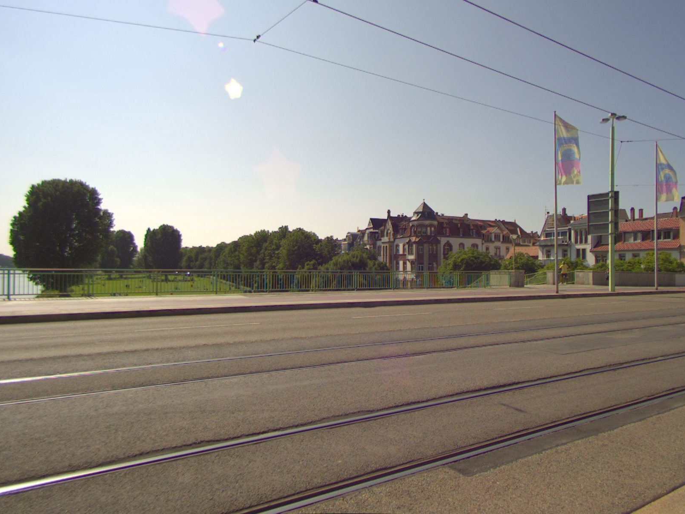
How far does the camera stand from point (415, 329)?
8.82 meters

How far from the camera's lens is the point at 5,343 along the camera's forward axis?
7571 millimetres

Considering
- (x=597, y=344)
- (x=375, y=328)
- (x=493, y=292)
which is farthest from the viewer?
(x=493, y=292)

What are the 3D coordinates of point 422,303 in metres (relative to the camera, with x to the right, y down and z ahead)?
(3.08, 1.74, 16.16)

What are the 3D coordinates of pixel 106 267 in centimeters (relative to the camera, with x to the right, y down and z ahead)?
(-941, 40, 1702)

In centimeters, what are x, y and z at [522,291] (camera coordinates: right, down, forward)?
(922, 173, 2143)

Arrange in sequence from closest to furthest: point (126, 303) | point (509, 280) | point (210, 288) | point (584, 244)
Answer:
point (126, 303), point (210, 288), point (509, 280), point (584, 244)

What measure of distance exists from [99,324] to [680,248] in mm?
65522

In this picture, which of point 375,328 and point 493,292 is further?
point 493,292

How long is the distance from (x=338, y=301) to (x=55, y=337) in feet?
31.3

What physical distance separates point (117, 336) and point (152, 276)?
9.94m

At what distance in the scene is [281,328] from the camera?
9646 mm

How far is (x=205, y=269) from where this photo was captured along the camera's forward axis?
1881 centimetres

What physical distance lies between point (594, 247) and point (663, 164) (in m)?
39.3

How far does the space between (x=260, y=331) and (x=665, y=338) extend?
8.07 m

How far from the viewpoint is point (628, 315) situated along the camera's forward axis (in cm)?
1187

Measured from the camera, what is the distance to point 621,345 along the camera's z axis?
730 cm

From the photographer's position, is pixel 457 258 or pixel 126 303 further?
pixel 457 258

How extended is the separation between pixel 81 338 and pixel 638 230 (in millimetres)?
69794

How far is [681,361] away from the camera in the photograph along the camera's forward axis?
619 cm

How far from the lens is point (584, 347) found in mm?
6936

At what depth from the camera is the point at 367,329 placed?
8680mm

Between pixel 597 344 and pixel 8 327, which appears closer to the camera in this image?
pixel 597 344
